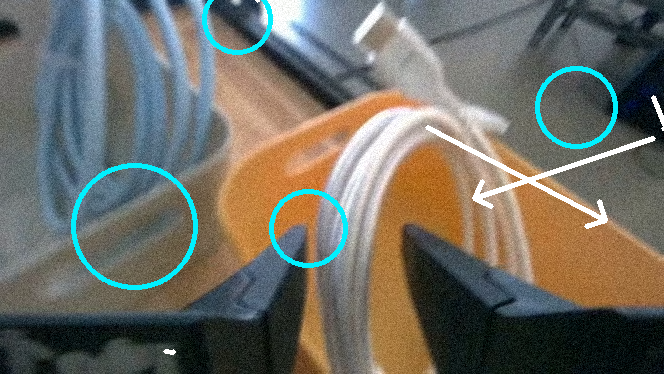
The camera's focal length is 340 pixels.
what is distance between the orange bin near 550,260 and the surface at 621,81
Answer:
Roughly 2744 mm
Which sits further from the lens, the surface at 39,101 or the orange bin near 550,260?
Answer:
The surface at 39,101
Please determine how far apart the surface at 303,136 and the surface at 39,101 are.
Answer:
Roughly 190 mm
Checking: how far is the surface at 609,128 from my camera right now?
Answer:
Roughly 1839 mm
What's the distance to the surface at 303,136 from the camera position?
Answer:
Roughly 178 mm
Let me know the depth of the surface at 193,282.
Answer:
Roughly 196 mm
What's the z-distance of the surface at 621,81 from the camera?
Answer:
Roughly 2159 mm
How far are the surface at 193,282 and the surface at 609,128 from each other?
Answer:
Roughly 2335 mm
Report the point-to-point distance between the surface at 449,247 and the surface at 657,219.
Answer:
Roughly 1953 mm
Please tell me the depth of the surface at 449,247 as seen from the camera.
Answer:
Roughly 89 mm
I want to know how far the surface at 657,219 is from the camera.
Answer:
Roughly 1455 mm
